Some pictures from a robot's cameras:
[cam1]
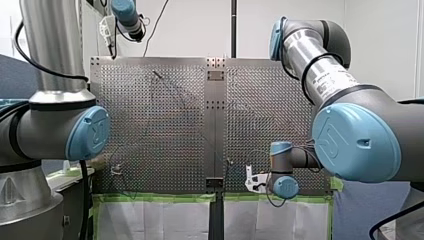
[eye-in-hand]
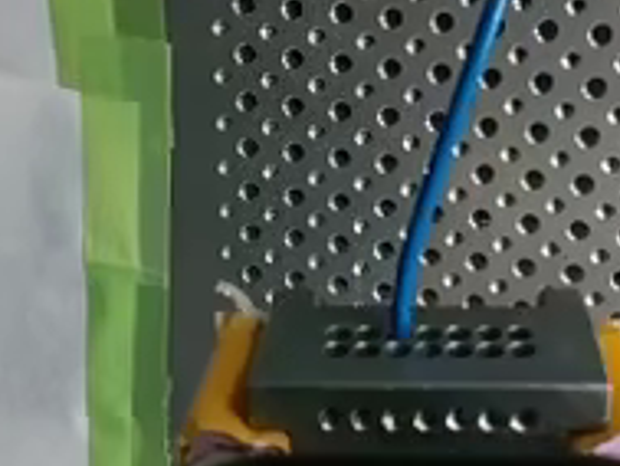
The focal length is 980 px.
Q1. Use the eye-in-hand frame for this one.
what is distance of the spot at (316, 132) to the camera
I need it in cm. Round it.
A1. 41 cm.

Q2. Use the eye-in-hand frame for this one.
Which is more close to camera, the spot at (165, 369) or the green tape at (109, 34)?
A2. The green tape at (109, 34).

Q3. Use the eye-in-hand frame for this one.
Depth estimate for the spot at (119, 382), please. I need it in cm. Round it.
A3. 49 cm.

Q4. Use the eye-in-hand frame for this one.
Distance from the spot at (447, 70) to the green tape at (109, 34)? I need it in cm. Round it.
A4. 14 cm.

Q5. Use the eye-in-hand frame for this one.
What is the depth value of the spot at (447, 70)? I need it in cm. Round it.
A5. 38 cm.

